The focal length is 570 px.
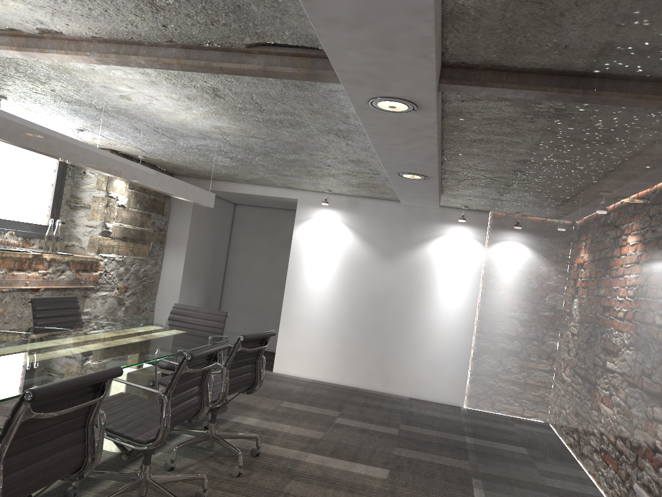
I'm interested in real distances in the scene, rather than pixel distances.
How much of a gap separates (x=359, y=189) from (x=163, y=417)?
3.89 m

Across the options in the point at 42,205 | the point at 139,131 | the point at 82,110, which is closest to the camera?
the point at 82,110

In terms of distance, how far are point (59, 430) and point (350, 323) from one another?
15.5ft

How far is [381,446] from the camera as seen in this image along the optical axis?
440 centimetres

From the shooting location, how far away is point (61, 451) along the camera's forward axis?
1.96m

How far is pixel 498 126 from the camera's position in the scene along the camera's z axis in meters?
2.98

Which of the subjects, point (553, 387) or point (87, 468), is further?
point (87, 468)

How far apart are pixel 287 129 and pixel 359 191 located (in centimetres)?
251

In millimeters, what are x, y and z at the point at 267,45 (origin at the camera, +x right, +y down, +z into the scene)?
(-262, -844, 2387)

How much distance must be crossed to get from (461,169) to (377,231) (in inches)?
93.6

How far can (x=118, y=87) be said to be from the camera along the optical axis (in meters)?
3.29

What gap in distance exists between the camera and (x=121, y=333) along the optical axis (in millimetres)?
3573

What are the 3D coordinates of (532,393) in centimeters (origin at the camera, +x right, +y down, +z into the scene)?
(81, 59, 232)

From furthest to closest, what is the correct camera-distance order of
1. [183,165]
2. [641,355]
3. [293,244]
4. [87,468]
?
[293,244] > [183,165] > [87,468] > [641,355]

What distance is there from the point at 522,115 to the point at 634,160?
4.64ft

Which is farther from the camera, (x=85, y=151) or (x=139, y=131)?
(x=139, y=131)

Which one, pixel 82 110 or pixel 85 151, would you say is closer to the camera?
pixel 85 151

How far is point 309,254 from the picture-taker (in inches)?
262

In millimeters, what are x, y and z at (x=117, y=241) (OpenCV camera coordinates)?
(-2220, -77, 5975)

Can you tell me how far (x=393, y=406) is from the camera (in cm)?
581

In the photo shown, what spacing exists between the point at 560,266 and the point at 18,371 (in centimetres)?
216

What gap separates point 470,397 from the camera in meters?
5.42

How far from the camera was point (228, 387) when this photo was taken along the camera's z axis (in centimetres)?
337
